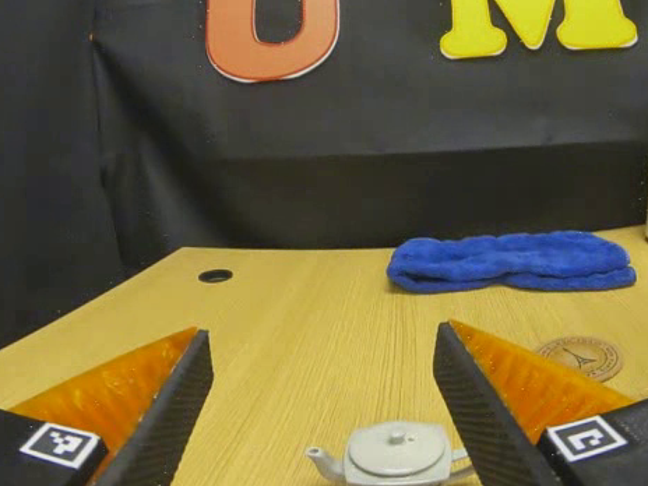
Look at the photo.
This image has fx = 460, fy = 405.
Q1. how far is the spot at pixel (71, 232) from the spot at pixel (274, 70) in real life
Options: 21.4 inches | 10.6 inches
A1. 21.4 inches

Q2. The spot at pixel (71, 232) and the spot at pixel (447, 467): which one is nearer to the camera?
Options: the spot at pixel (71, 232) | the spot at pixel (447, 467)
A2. the spot at pixel (447, 467)

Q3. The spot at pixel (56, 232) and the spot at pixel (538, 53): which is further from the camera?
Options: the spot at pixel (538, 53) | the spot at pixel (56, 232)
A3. the spot at pixel (56, 232)

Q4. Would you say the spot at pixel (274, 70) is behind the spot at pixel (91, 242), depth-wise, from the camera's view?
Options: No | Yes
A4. No

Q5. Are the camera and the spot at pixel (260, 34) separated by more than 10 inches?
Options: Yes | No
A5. Yes

